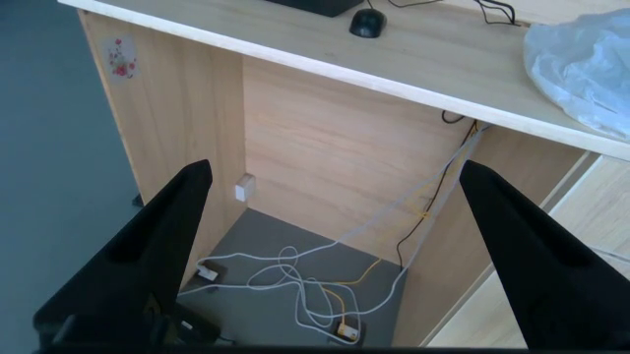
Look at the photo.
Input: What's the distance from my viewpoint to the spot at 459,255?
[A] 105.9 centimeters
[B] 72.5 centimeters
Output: [B]
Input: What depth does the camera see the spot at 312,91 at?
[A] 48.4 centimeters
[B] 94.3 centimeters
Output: [B]
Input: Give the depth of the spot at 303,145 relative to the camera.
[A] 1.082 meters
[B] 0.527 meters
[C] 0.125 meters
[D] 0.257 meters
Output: [A]
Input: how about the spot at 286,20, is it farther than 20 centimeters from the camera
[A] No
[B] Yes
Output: [B]
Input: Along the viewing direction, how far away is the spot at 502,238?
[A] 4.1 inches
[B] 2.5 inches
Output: [A]
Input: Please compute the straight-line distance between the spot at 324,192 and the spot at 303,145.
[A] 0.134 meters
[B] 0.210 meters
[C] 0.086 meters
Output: [B]
